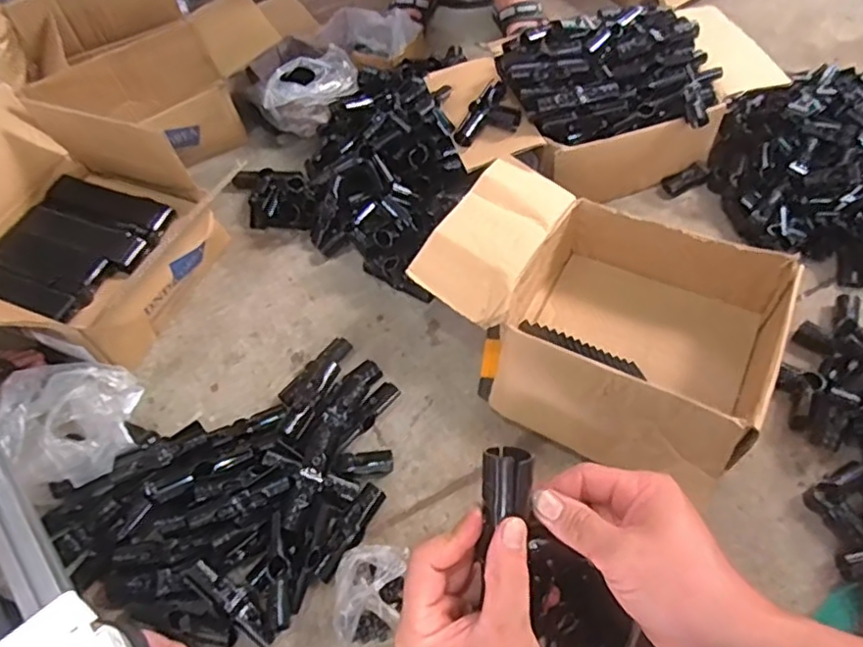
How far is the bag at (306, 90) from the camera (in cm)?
123.1
